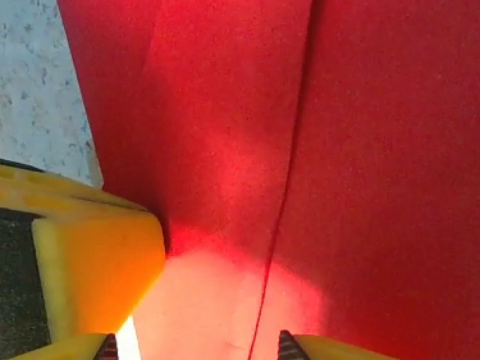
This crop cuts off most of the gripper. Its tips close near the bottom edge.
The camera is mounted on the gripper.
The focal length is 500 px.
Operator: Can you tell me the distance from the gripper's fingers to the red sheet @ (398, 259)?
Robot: 4.0 centimeters
